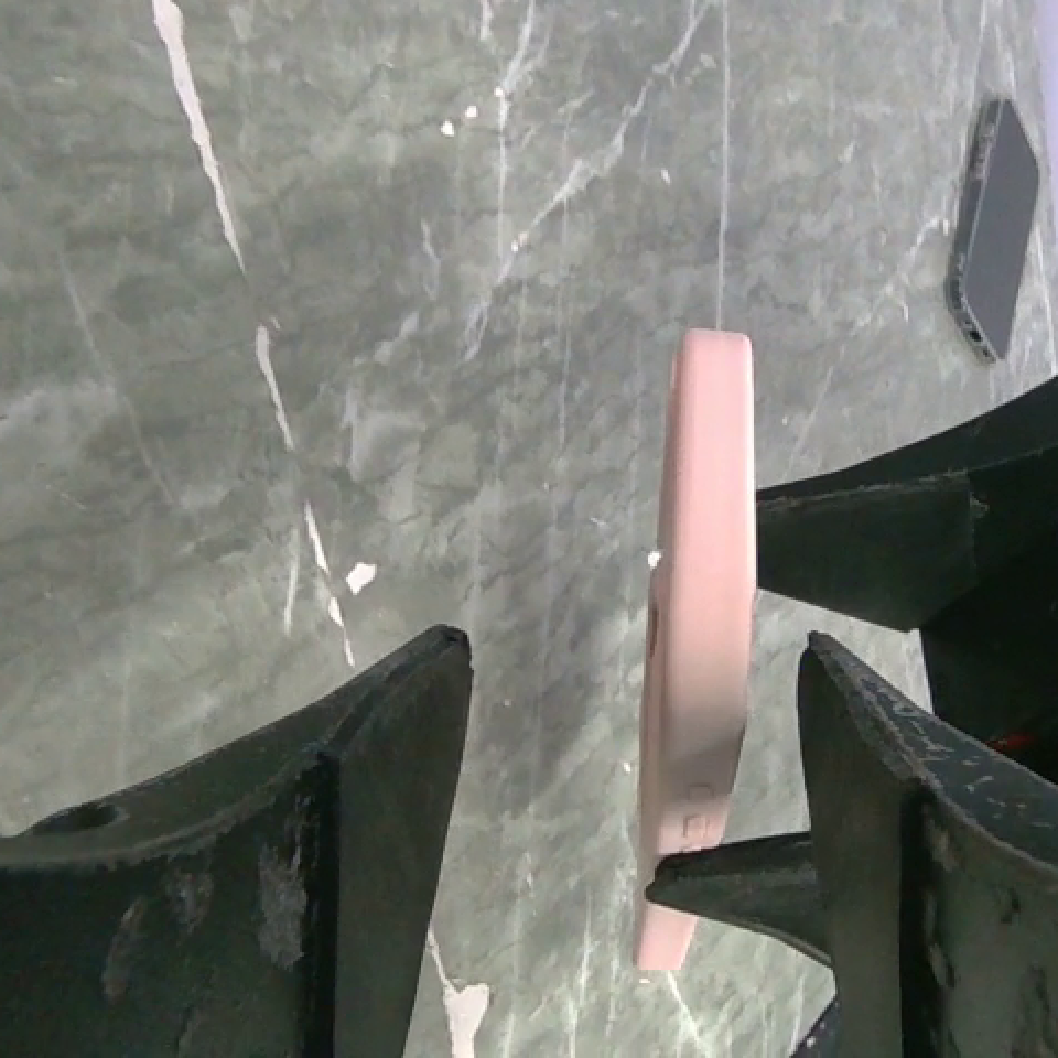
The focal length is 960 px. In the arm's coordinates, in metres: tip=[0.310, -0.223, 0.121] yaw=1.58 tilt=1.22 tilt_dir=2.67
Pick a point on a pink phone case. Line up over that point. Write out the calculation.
Pink phone case: at (702, 589)
Spot straight below the gripper: (631, 646)
Gap right in the image ≈ -0.006 m, after correcting for the viewing angle (in raw pixels, the point is right of the landing spot)
Gap up in the image ≈ 0.008 m
Image right, in the arm's axes = (cos(yaw), sin(yaw)) = (cos(1.58), sin(1.58)) = (-0.009, 1.000)
Image up, in the arm's axes = (-sin(yaw), cos(yaw)) = (-1.000, -0.009)
Move = gap right · image right + gap up · image up = -0.006 · (-0.009, 1.000) + 0.008 · (-1.000, -0.009) = (-0.008, -0.006) m
Goal = tip + move = (0.310, -0.223) + (-0.008, -0.006) = (0.302, -0.229) m
Length of the move = √((-0.008)² + (-0.006)²) = 0.010 m
Lined up to begin with (within 0.02 m)? 0.010 < 0.02, so yes
